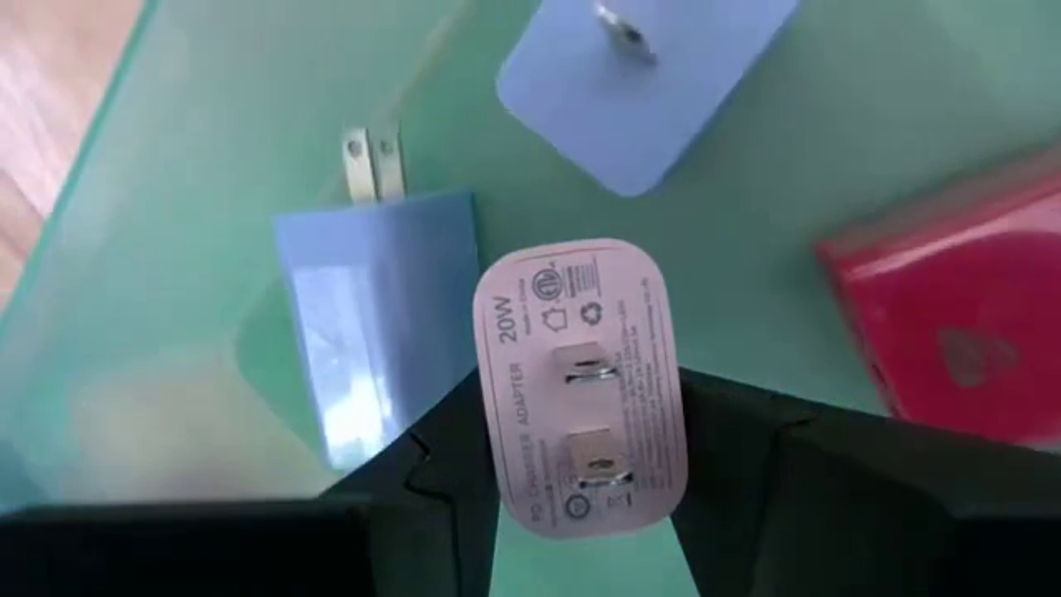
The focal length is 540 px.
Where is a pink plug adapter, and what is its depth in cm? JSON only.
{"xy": [579, 385], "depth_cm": 8.1}
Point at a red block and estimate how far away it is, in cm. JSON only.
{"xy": [952, 315], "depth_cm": 9.2}
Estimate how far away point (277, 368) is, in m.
0.18
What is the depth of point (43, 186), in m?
0.19
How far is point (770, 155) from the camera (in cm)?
12.0
